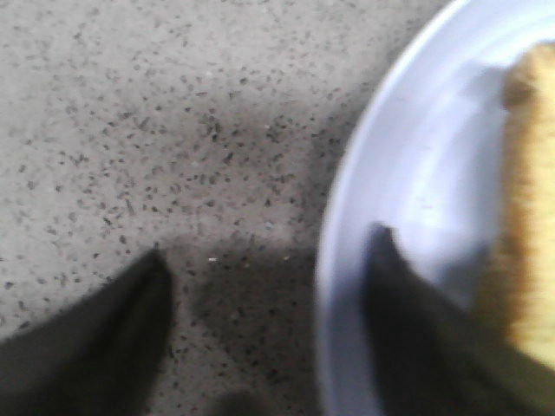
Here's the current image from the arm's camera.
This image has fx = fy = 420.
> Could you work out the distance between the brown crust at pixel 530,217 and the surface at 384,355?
6 centimetres
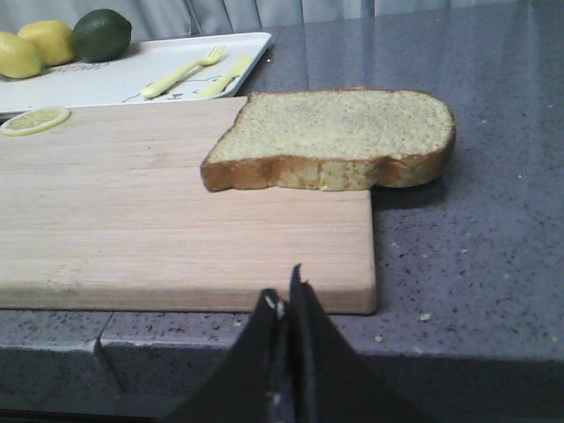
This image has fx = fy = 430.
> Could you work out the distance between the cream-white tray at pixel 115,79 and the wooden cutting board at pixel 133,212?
35 centimetres
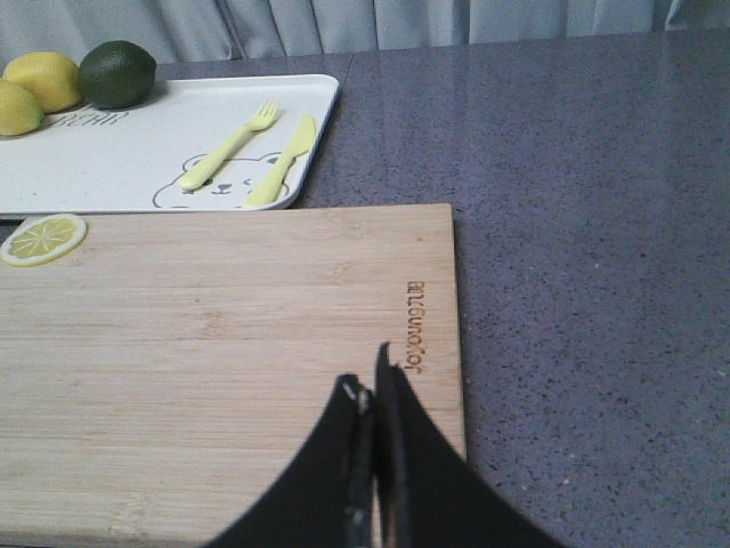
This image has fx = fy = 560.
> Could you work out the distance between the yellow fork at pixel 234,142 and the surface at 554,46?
39 centimetres
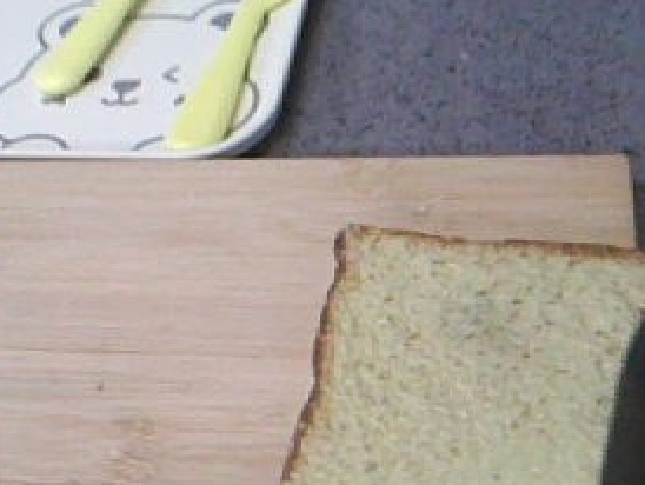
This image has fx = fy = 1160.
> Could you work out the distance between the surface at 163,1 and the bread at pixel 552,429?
28 centimetres
